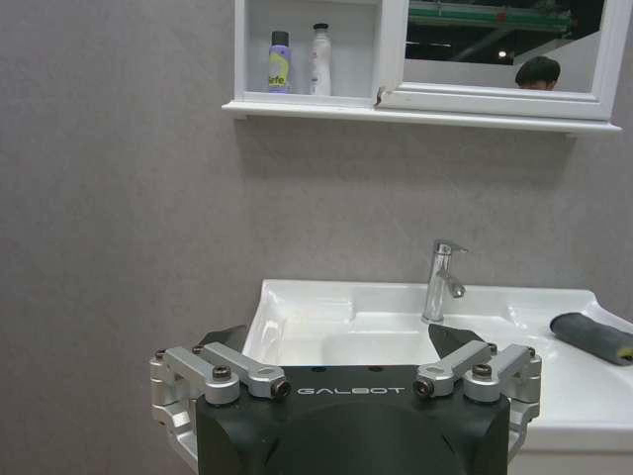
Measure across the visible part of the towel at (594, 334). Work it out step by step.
True size ~ 6.8 cm
Endpoints: (587, 353), (600, 322)
Apparent size = sqrt((600 - 587)**2 + (353 - 322)**2) = 34 px
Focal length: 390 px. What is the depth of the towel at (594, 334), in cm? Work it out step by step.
Distance = focal length * true size / apparent size = 390 * 6.8 / 34 = 78.0 cm
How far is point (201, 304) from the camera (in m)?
0.939
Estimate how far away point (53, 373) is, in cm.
96.2
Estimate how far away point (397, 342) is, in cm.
83.6
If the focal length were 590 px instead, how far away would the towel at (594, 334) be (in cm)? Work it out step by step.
Distance = focal length * true size / apparent size = 590 * 6.8 / 34 = 118.0 cm
